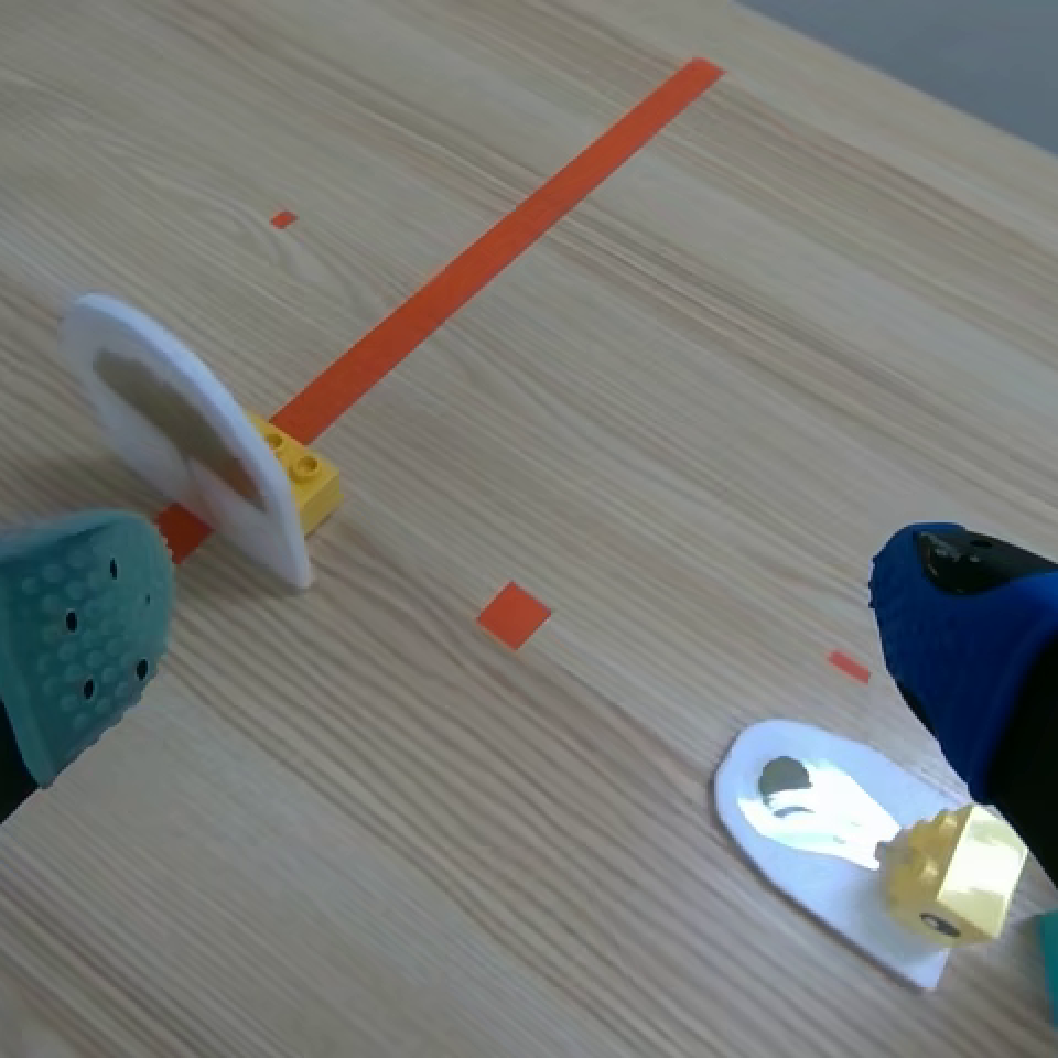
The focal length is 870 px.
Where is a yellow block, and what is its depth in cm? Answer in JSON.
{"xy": [951, 869], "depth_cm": 24.2}
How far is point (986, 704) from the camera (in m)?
0.090
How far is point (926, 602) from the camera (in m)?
0.098
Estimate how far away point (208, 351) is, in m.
0.346
